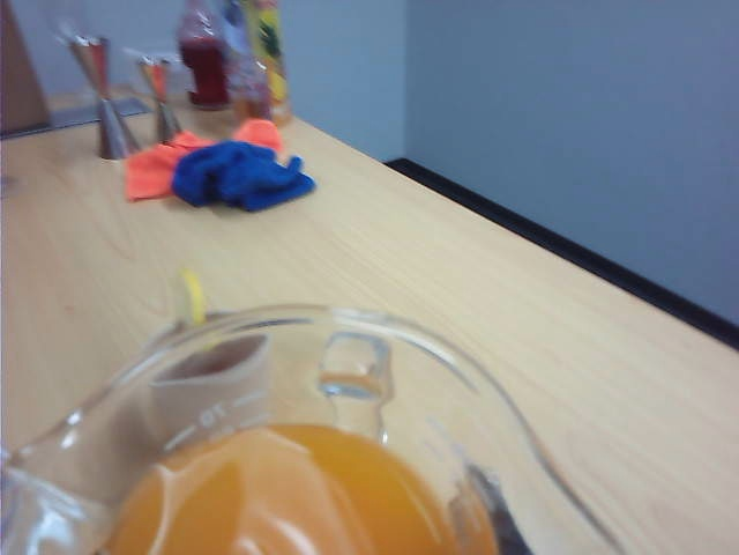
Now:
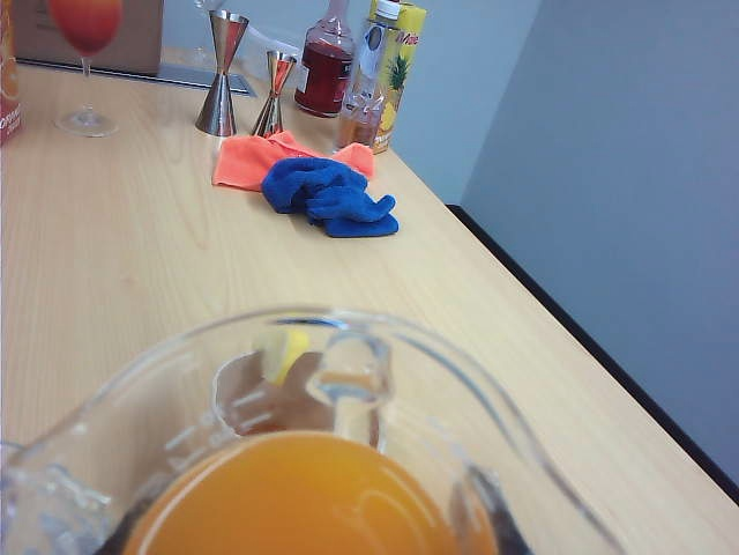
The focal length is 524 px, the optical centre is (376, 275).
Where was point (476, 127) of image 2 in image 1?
[391, 74]
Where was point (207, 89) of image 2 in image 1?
[101, 120]
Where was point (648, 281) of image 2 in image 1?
[592, 162]
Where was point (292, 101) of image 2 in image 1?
[187, 103]
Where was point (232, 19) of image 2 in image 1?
[93, 43]
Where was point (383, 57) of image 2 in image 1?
[249, 29]
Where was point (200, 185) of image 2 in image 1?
[116, 207]
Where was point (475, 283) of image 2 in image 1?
[398, 209]
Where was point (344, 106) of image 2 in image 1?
[231, 90]
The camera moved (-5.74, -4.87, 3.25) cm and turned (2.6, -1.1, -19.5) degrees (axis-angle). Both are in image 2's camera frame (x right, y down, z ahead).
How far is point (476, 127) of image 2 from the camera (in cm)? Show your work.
Match in image 1: (391, 74)
Lens distortion: small
With the camera's turn undone = (391, 74) rotated by (-2.6, 1.1, 19.5) degrees = (462, 118)
Shift in x = 462 - 476 = -14 px
Pixels from centre = 462 - 376 = 86 px
Depth = (focal length * move right - pixels from centre * move ahead) / shift = (524 * (-5.74) - 86 * 3.25) / (-14) = (-3007.76 - 279.5) / (-14) = -3287.26 / (-14) = 234.8 cm
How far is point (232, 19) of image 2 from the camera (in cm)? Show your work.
Match in image 1: (93, 43)
Lens distortion: small
With the camera's turn undone = (93, 43) rotated by (-2.6, 1.1, 19.5) degrees = (198, -4)
Shift in x = 198 - 232 = -34 px
Pixels from centre = 198 - 376 = -178 px
Depth = (focal length * move right - pixels from centre * move ahead) / shift = (524 * (-5.74) - (-178) * 3.25) / (-34) = (-3007.76 - (-578.5)) / (-34) = -2429.26 / (-34) = 71.4 cm
